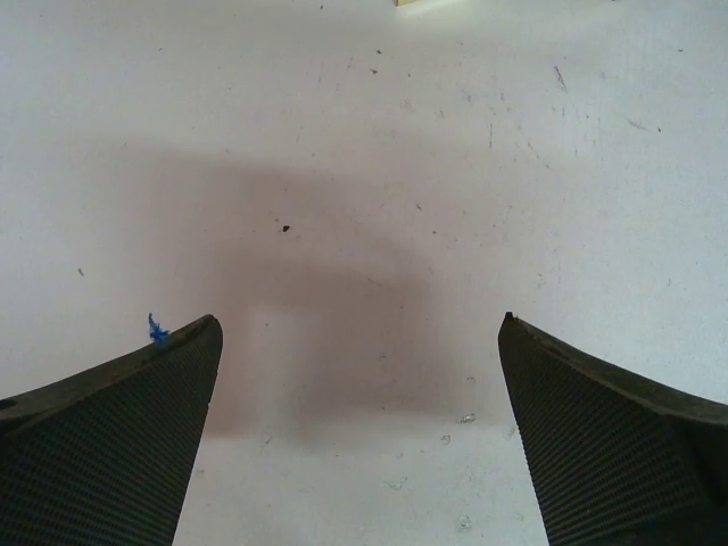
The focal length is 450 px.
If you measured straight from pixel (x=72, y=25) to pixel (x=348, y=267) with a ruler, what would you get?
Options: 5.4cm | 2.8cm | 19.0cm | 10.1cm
19.0cm
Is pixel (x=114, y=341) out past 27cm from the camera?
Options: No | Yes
No
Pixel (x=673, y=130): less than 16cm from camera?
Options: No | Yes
No
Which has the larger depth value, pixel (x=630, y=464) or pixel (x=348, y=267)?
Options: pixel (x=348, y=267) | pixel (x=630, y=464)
pixel (x=348, y=267)
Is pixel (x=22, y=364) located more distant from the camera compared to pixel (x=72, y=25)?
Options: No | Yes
No
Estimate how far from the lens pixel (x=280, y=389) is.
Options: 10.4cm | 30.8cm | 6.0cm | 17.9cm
17.9cm
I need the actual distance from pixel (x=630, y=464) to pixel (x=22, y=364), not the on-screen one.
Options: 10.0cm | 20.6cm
20.6cm
